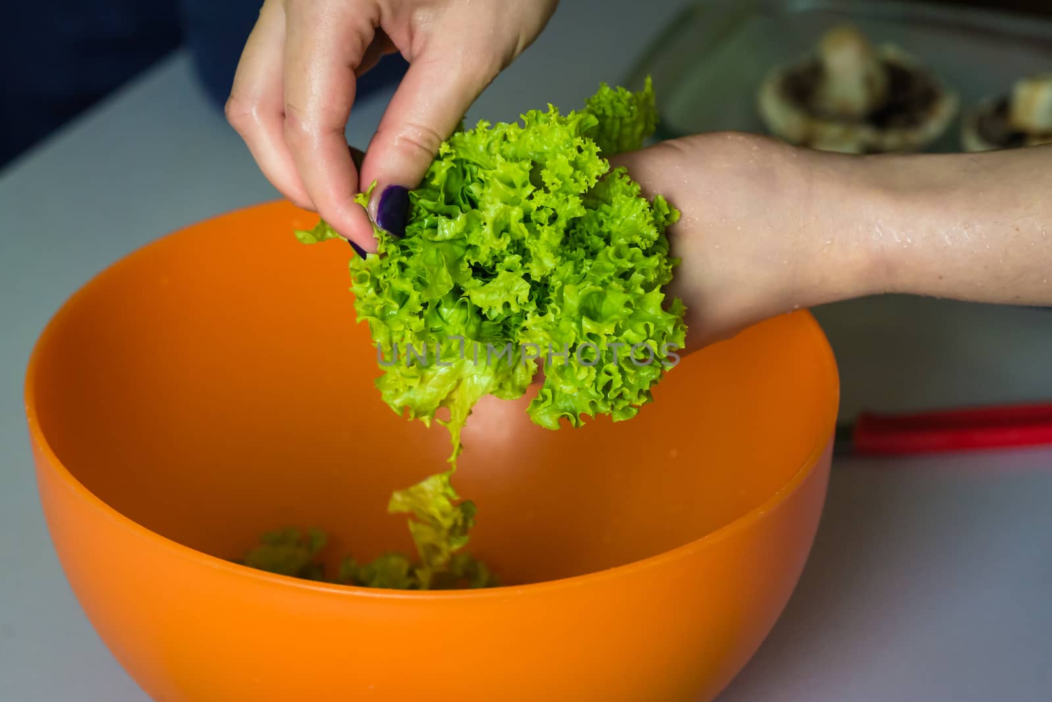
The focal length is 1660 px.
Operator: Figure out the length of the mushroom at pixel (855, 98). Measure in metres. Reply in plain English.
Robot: The estimated length of the mushroom at pixel (855, 98) is 0.080 m.
